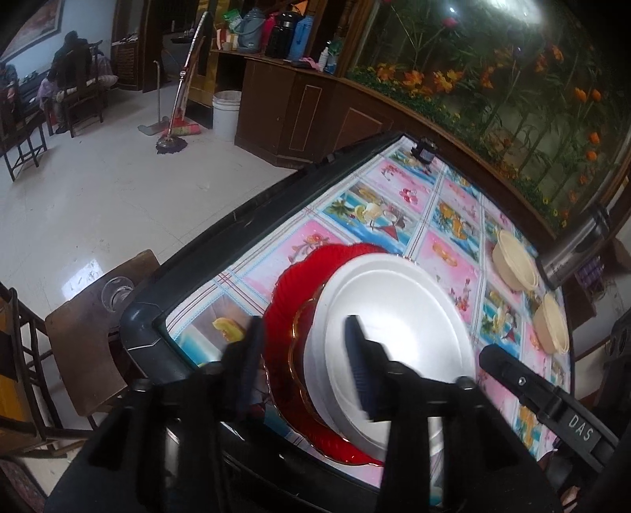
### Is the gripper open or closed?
The gripper is open, with a gap between its fingers.

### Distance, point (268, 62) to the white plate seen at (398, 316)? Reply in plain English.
Straight-line distance, point (268, 62) to the white plate seen at (398, 316): 1.585 metres.

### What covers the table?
A colorful tablecloth with a grid of printed pictures covers it.

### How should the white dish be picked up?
Grip it gently by the rim and keep it level while lifting.

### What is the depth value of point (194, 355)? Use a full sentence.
The camera is separated from point (194, 355) by 0.176 metres.

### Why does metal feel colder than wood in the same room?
Metal conducts heat away from your skin faster than wood does.

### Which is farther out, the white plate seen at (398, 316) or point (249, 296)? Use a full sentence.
Of the white plate seen at (398, 316) and point (249, 296), the more remote from the camera is point (249, 296).

